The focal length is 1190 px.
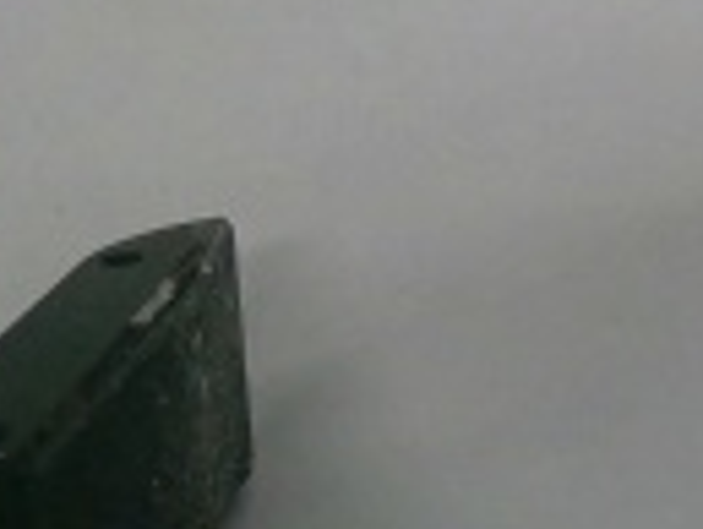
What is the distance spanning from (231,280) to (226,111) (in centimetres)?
4.0

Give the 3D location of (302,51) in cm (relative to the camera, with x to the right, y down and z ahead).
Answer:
(-0.5, -2.4, 13.4)

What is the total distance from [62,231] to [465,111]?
4.4cm

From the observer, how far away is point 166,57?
137 mm

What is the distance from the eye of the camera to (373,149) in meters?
0.127

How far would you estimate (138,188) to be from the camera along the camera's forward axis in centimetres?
13.0

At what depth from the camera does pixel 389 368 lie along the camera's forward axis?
0.381ft

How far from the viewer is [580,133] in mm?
124

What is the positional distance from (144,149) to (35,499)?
71 mm

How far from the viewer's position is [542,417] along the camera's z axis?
4.39 inches

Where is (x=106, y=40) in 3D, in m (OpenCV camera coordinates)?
(-0.027, -0.025, 0.139)

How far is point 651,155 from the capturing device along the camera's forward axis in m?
0.121

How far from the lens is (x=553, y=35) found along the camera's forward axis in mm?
130

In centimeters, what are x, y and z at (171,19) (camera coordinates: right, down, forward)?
(-2.0, -2.8, 13.9)

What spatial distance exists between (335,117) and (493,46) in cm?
1.9

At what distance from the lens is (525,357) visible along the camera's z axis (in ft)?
0.375
